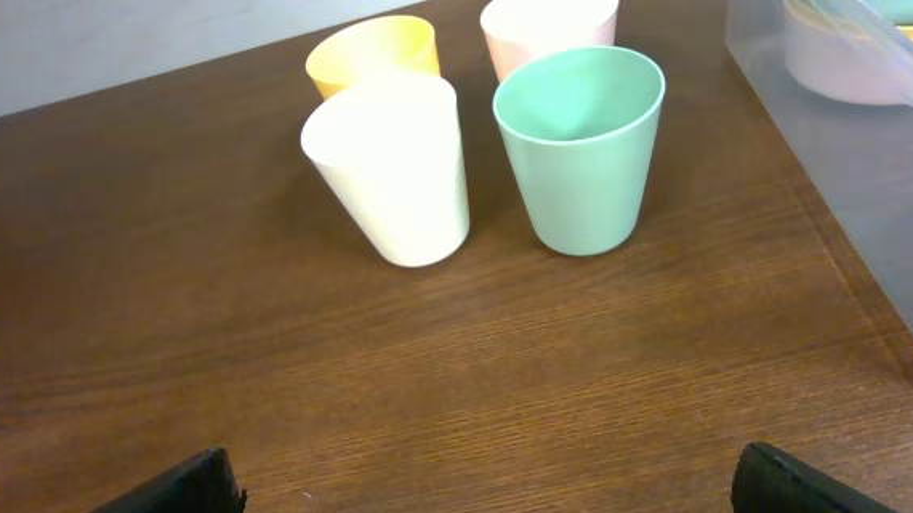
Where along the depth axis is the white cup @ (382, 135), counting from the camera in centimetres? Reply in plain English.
It's roughly 28.1 cm from the lens.
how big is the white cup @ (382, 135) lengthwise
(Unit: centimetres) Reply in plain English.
Looks like 9.7 cm.
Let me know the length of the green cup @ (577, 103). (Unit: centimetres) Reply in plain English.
Somewhere around 9.9 cm.
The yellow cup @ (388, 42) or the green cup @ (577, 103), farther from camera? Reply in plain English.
My answer is the yellow cup.
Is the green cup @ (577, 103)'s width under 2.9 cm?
No
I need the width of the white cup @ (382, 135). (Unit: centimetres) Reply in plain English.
I'd estimate 6.7 cm.
